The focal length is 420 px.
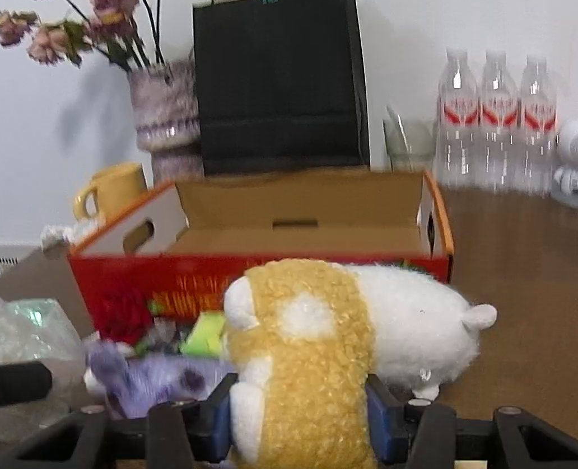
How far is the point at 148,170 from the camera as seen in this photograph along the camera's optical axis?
0.85 meters

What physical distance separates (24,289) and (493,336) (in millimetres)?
535

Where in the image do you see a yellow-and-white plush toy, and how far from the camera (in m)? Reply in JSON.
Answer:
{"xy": [307, 363], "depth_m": 0.115}

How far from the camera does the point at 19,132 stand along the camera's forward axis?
0.94 m

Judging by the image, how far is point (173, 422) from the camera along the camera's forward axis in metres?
0.08

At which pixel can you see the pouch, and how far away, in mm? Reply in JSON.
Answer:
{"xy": [21, 335], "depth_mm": 170}

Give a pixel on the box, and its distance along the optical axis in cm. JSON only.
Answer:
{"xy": [203, 277], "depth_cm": 32.0}

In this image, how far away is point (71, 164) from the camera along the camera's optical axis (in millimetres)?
924

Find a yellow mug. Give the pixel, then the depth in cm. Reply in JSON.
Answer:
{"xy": [111, 192], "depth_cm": 63.5}

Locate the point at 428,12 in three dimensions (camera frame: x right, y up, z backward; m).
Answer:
(0.217, 0.362, -0.573)

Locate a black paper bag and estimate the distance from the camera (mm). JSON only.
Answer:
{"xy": [279, 78], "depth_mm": 586}

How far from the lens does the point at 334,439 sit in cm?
10.1

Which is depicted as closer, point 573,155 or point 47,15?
point 573,155

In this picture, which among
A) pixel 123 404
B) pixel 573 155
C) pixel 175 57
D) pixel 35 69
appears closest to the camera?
pixel 123 404

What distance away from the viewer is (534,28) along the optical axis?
0.52 m

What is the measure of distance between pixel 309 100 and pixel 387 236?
9.36 inches

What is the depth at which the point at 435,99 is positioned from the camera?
62.9 centimetres

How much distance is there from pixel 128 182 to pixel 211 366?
0.47 m

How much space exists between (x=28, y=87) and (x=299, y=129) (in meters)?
0.78

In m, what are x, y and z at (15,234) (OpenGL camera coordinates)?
(-0.859, 0.026, -1.108)

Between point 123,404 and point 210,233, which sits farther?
point 210,233

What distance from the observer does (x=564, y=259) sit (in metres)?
0.39
